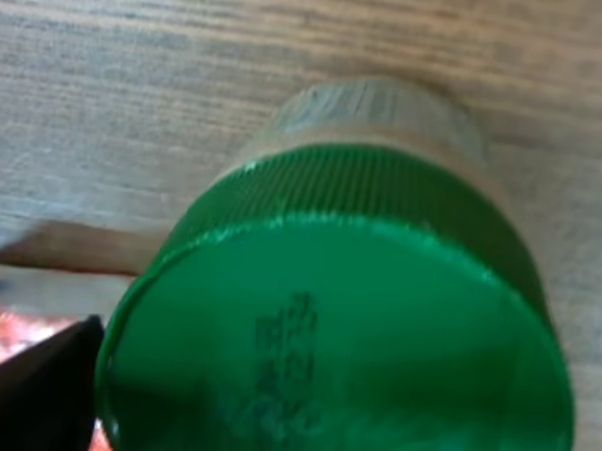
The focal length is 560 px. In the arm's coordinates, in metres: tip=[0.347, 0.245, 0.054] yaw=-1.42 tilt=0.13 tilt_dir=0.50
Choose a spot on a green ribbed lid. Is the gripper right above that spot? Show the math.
Green ribbed lid: pixel (345, 302)
Going straight down, the gripper lands at: (372, 350)
Error right in the image: about -0.003 m
Error up in the image: about 0.020 m
Image right, in the arm's axes = (cos(yaw), sin(yaw)) = (cos(-1.42), sin(-1.42)) = (0.150, -0.989)
Image up, in the arm's axes = (-sin(yaw), cos(yaw)) = (0.989, 0.150)
Move = error right * image right + error up * image up = -0.003 * (0.150, -0.989) + 0.020 * (0.989, 0.150) = (0.019, 0.006) m
Goal = tip + move = (0.347, 0.245) + (0.019, 0.006) = (0.366, 0.251) m
Distance to move = sqrt(0.019^2 + 0.006^2) = 0.01992 m
Lined up (within 0.02 m)? 0.01992 < 0.02, so yes
